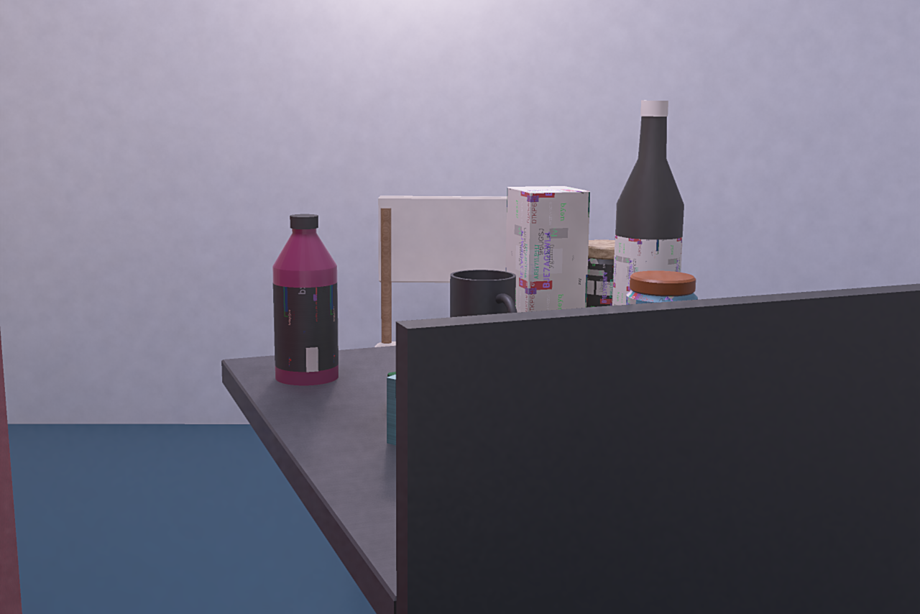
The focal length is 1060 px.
Which sits further from the lens, pixel 683,257 or the bottle located at 305,308?
A) pixel 683,257
B) the bottle located at 305,308
A
Which sits further from the lens, pixel 21,563 or pixel 457,286?
A) pixel 457,286
B) pixel 21,563
B
Which sits further from the lens, the box located at 548,246 or pixel 504,185?
A) the box located at 548,246
B) pixel 504,185
B
Which sits further from the lens, pixel 149,326 or pixel 324,331?
A) pixel 324,331
B) pixel 149,326
B
Tell me the distance between the camera and pixel 742,169.
A) 6.6 m
B) 3.5 m
C) 12.5 m
D) 1.8 m
B
Find the distance between pixel 504,185 and pixel 324,331.
A) 10.5 m
B) 2.4 m
C) 5.0 m
B
Give the 3D distance separating pixel 683,257 and the box located at 548,246.
A) 2.4 m
B) 1.5 m
A
